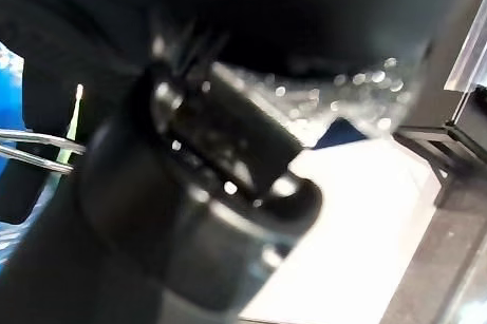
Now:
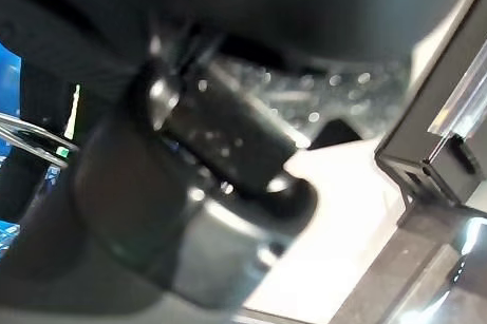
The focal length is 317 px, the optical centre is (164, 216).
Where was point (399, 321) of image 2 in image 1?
[460, 316]
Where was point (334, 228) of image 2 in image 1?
[360, 218]
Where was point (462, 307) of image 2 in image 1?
out of view
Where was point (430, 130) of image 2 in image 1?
[447, 87]
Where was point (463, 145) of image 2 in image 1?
out of view
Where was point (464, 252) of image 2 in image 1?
out of view
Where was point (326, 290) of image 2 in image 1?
[366, 291]
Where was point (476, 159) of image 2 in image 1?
out of view
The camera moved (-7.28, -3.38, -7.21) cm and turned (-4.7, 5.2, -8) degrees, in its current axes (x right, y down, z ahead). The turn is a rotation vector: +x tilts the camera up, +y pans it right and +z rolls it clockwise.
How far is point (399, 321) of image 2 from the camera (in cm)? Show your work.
Match in image 1: (460, 316)
Lens distortion: small
Corrected for the turn = (460, 316) rotated by (4.7, -5.2, 8) degrees = (391, 316)
Shift in x = 391 - 399 = -8 px, too small to triangulate
Estimated depth ≈ 108.9 cm
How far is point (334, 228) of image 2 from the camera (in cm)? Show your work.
Match in image 1: (360, 218)
Lens distortion: small
Corrected for the turn = (360, 218) rotated by (4.7, -5.2, 8) degrees = (322, 217)
Shift in x = 322 - 334 = -12 px
Pixels from centre = 322 - 164 = 158 px
Depth = (focal length × move right - pixels from centre × move ahead) / shift = (317 × (-7.28) - 158 × (-7.21)) / (-12) = (-2307.76 - (-1139.18)) / (-12) = -1168.58 / (-12) = 97.4 cm
